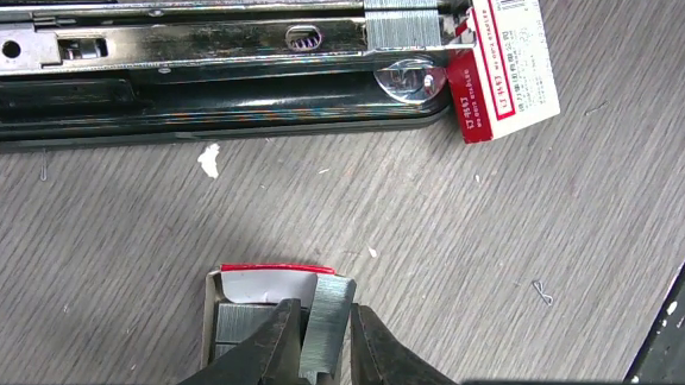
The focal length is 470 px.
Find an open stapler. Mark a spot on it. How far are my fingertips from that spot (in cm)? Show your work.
Where the fingertips would meet: at (322, 310), depth: about 14.9 cm
Open stapler: at (188, 42), depth: about 11.8 cm
Ahead = object depth - fingertip depth = 11.8 - 14.9 = -3.1 cm
Right of the fingertips: about -3.4 cm
Down from the fingertips: about -7.2 cm
Straight-line distance = sqrt(ahead^2 + right^2 + down^2) = sqrt((-3.1)^2 + (-3.4)^2 + (-7.2)^2) = 8.5 cm
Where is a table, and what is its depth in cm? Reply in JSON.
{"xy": [484, 244], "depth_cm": 17.6}
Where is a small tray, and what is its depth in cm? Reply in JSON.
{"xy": [212, 320], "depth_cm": 14.8}
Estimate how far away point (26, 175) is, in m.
0.136
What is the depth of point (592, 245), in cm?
19.0
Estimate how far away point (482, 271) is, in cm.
17.7
